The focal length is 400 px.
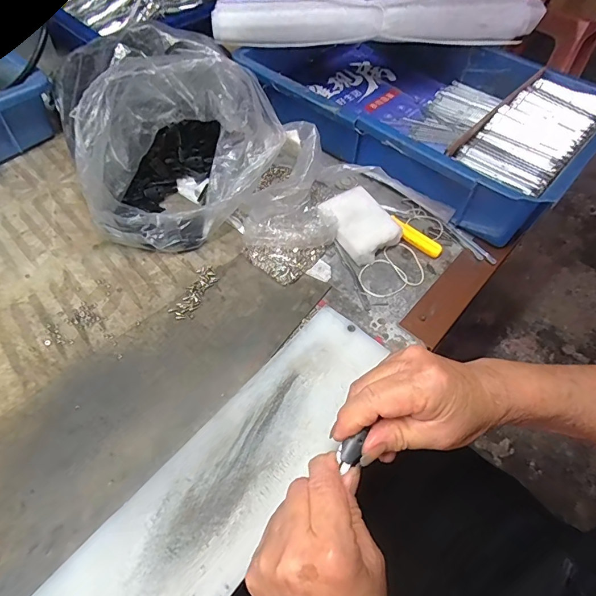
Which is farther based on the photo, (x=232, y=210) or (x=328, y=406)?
(x=232, y=210)

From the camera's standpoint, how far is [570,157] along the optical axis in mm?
434

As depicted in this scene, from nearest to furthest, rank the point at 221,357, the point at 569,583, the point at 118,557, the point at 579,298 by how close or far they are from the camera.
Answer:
the point at 569,583 → the point at 118,557 → the point at 221,357 → the point at 579,298

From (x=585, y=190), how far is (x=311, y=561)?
1669 mm

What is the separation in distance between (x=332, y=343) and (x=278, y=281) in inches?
3.50

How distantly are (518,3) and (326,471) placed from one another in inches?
24.37

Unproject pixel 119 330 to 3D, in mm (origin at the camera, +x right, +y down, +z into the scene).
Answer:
(-164, 30, 368)

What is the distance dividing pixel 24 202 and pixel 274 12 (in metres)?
0.374

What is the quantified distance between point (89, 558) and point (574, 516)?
1.006 metres

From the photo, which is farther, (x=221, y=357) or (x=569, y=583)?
(x=221, y=357)

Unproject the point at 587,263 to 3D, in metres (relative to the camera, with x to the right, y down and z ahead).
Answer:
(0.917, -0.111, 1.264)

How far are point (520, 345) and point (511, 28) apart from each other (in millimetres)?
808

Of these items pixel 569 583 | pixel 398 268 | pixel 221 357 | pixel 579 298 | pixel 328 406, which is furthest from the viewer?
pixel 579 298

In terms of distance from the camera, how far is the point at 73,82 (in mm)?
434

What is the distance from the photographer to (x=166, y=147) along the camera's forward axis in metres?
0.469

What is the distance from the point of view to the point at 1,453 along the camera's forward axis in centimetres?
30.3

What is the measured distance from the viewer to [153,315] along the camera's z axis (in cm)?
37.9

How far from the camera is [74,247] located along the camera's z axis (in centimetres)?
41.7

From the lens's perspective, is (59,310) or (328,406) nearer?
(328,406)

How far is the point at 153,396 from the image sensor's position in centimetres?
33.4

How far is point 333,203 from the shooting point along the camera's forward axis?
0.436 metres

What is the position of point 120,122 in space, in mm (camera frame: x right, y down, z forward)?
(-188, -186, 423)

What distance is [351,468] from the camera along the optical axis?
248mm
